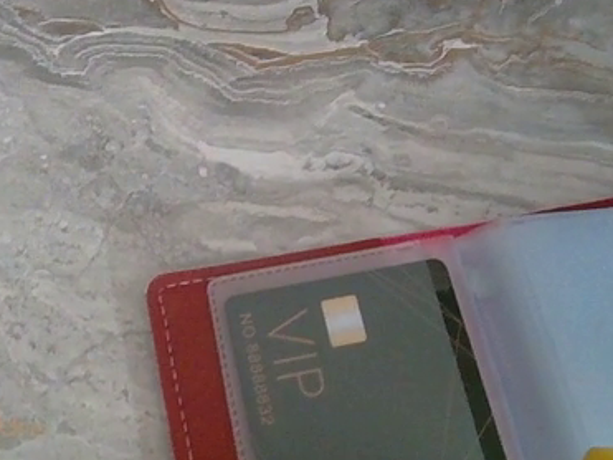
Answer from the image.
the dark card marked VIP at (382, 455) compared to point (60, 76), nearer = The dark card marked VIP at (382, 455).
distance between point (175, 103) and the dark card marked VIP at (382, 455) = 10 cm.
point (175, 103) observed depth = 17 cm.
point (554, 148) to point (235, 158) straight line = 9 cm.
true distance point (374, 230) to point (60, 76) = 9 cm.
